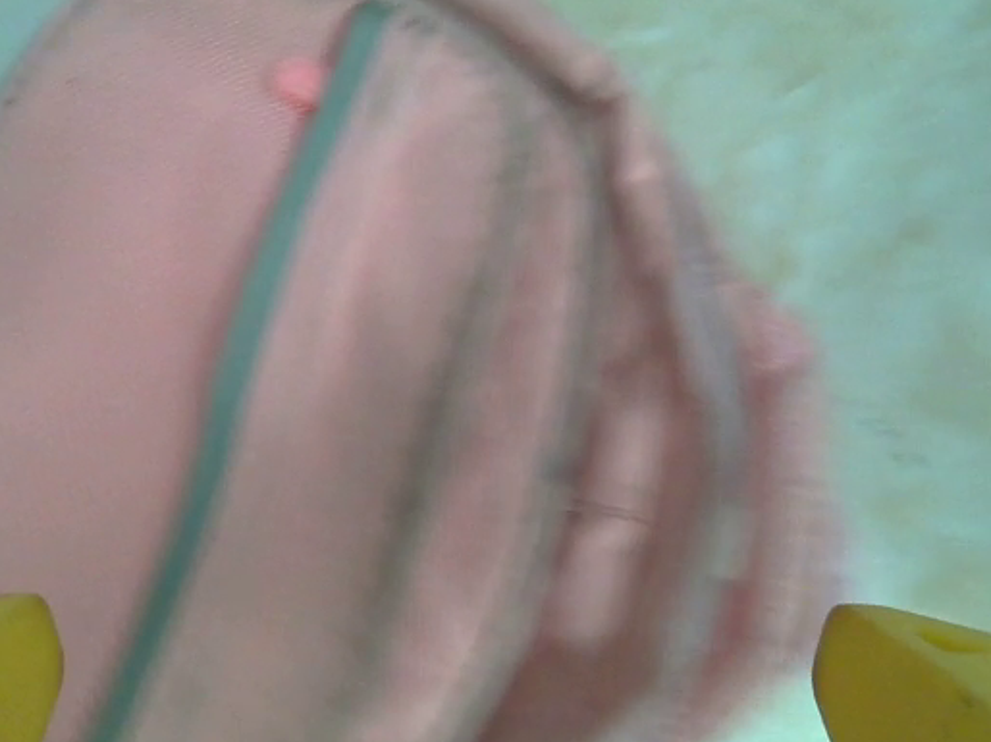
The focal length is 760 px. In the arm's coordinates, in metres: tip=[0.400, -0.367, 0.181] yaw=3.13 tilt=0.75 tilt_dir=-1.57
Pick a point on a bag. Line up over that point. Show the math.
Bag: pixel (295, 324)
Spot straight below the gripper: (441, 618)
Error right in the image ≈ -0.038 m
Error up in the image ≈ 0.076 m
Image right, in the arm's axes = (cos(yaw), sin(yaw)) = (cos(3.13), sin(3.13)) = (-1.000, 0.012)
Image up, in the arm's axes = (-sin(yaw), cos(yaw)) = (-0.012, -1.000)
Move = error right · image right + error up · image up = -0.038 · (-1.000, 0.012) + 0.076 · (-0.012, -1.000) = (0.037, -0.076) m
New position = tip + move = (0.400, -0.367) + (0.037, -0.076) = (0.437, -0.443) m
Length of the move = √(0.037² + (-0.076)²) = 0.085 m
Lined up to begin with (within 0.02 m)? 0.085 ≥ 0.02, so no
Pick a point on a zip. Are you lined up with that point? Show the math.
Zip: pixel (369, 26)
Spot straight below the gripper: (441, 618)
Error right in the image ≈ -0.021 m
Error up in the image ≈ 0.172 m
Image right, in the arm's axes = (cos(yaw), sin(yaw)) = (cos(3.13), sin(3.13)) = (-1.000, 0.012)
Image up, in the arm's axes = (-sin(yaw), cos(yaw)) = (-0.012, -1.000)
Move = error right · image right + error up · image up = -0.021 · (-1.000, 0.012) + 0.172 · (-0.012, -1.000) = (0.019, -0.172) m
New position = tip + move = (0.400, -0.367) + (0.019, -0.172) = (0.419, -0.539) m
Length of the move = √(0.019² + (-0.172)²) = 0.173 m
Lined up (within 0.02 m)? 0.173 ≥ 0.02, so no
